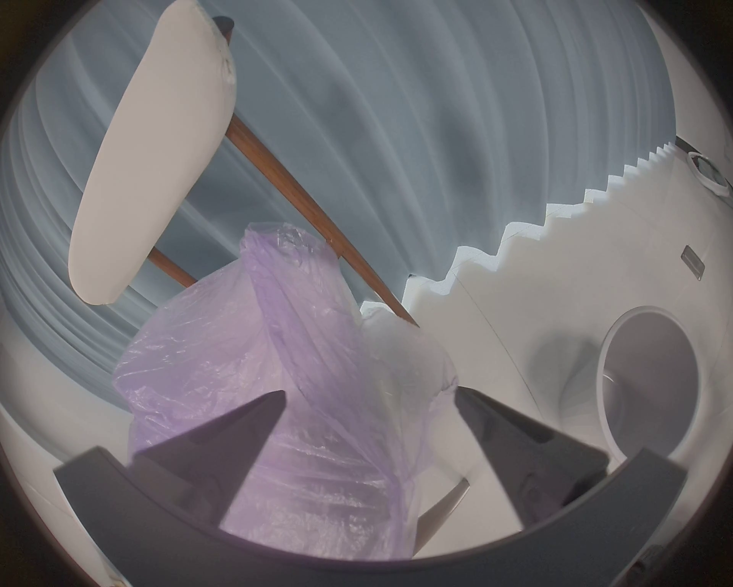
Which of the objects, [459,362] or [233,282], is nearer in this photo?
[233,282]

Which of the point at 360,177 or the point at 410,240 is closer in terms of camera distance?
the point at 360,177

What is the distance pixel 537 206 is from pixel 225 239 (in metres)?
0.886

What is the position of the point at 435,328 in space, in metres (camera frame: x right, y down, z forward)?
(0.208, 0.104, 0.565)

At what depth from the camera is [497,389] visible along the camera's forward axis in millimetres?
384

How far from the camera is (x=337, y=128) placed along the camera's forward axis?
322 mm

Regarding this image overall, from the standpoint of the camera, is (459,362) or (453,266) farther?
(453,266)

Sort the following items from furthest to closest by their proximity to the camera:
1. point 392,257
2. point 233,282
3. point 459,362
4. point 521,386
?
point 392,257 > point 459,362 > point 521,386 > point 233,282

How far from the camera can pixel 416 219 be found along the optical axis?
436 mm

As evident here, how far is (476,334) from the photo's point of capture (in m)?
0.488

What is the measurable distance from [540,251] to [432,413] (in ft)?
1.942

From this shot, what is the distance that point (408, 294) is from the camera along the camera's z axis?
0.680 meters

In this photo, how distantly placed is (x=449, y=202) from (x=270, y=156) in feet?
1.553

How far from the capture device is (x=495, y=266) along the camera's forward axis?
56.5 centimetres

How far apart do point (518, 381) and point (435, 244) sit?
399mm

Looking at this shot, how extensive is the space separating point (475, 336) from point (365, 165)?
503 millimetres

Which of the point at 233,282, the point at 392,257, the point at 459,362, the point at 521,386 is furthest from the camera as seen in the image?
the point at 392,257

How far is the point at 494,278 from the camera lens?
54.6cm

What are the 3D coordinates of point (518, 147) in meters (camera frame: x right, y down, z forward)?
(0.417, -0.399, 0.373)

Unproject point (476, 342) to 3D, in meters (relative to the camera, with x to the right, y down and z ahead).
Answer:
(0.297, 0.130, 0.476)

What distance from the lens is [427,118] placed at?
341mm

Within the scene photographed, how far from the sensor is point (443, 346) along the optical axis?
0.520m

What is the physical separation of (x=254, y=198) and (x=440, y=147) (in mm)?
459
